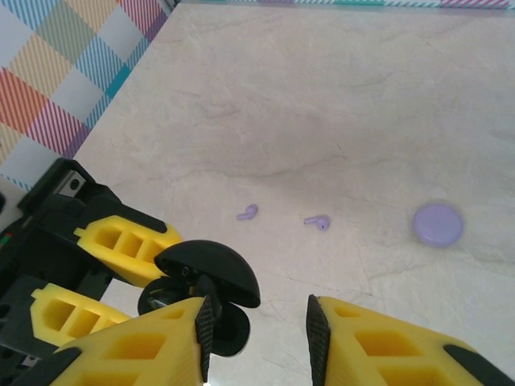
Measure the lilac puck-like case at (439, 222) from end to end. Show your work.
Actual size: about 5.0 cm
Edges: (421, 241), (454, 208)
Size in the image = sqrt((454 - 421)^2 + (241 - 208)^2) = 47 px
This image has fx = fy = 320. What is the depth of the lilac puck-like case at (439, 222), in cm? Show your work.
Distance = focal length * actual size / size in the image = 320 * 5.0 / 47 = 34.0 cm
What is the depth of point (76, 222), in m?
0.144
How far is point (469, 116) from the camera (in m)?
0.398
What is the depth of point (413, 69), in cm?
45.3
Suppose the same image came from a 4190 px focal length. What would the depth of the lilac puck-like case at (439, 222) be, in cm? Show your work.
Distance = focal length * actual size / size in the image = 4190 * 5.0 / 47 = 445.7 cm
